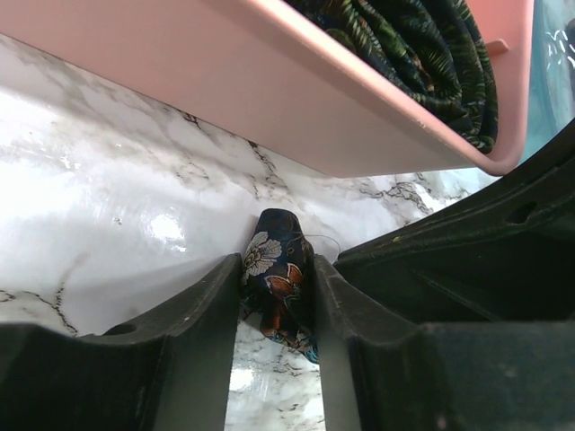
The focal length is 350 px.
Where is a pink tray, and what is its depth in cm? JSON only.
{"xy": [244, 65], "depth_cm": 9.2}
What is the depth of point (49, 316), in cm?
11.3
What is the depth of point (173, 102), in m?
0.13
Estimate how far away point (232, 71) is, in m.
0.10
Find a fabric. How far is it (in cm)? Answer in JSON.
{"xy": [276, 291], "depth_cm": 13.0}
